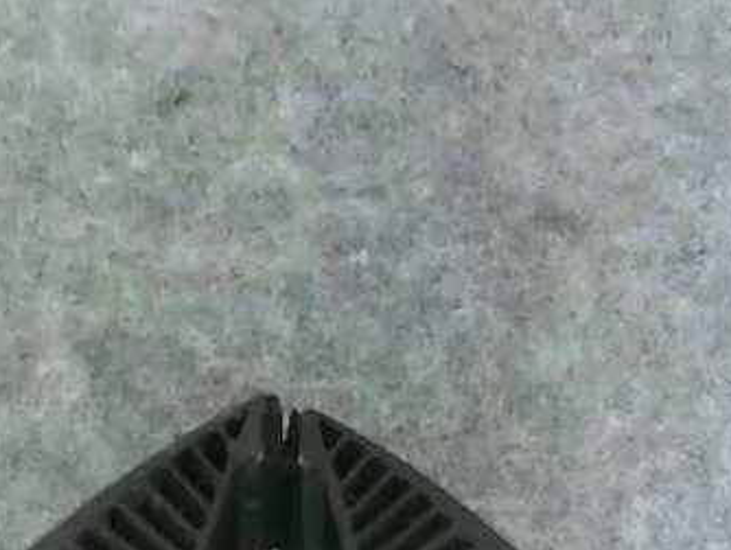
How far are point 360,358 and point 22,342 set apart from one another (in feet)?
0.161

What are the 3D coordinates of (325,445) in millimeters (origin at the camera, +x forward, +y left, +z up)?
(124, 5, -22)

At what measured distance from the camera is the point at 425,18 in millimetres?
162

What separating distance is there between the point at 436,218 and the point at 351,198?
1.4 cm

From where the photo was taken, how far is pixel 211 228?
14.8 centimetres

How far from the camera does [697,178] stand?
17.2 cm

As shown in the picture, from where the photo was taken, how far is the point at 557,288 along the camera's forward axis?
16.2 centimetres

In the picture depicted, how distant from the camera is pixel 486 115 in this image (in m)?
0.163

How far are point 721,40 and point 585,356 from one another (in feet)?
0.208

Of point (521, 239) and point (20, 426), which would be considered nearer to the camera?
point (20, 426)

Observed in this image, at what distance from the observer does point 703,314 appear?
0.552ft

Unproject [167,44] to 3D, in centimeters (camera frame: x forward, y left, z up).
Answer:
(15.0, 3.0, 3.5)

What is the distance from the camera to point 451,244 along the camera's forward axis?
6.21 inches

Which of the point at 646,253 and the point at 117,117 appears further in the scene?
the point at 646,253

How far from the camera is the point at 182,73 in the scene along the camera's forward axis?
15.0cm

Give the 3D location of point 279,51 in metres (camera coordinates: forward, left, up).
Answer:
(0.154, 0.014, 0.035)

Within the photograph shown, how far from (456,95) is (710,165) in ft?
0.157

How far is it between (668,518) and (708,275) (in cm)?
4.1

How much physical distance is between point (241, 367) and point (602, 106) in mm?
76

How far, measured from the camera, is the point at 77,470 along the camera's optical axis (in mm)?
138
